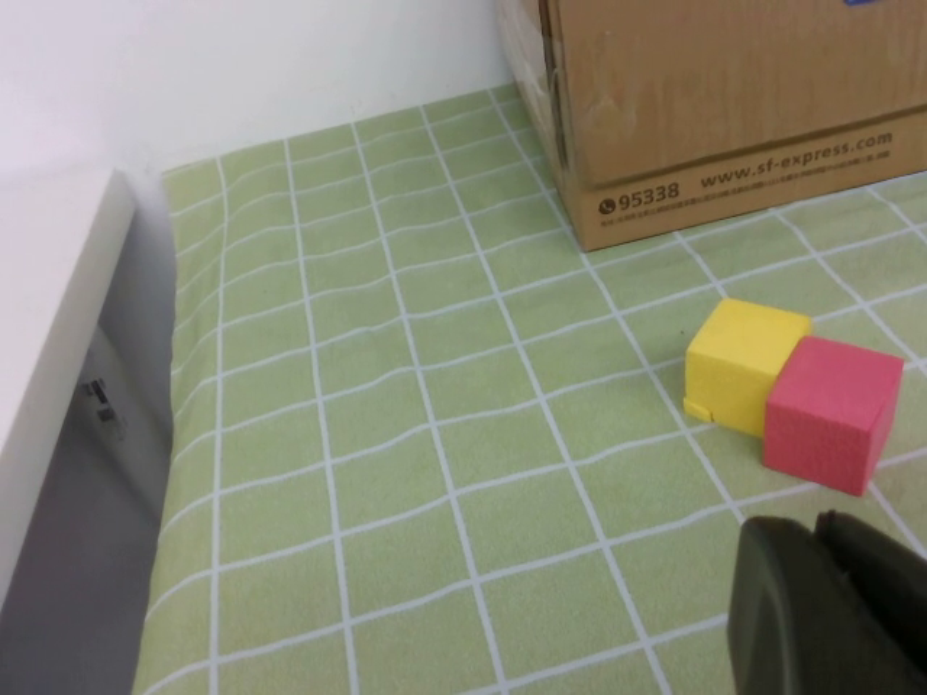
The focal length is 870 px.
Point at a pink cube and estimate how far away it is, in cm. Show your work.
Position in the image: (832, 401)
Endpoints: (808, 480), (851, 345)
Apparent size = √((851 - 808)² + (480 - 345)²) = 142 px
Physical size ≈ 5.2 cm
Distance from the camera = focal length · physical size / apparent size = 870 · 5.2 / 142 = 31.9 cm
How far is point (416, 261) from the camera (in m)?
0.48
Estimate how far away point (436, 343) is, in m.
0.42
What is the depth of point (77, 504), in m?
0.66
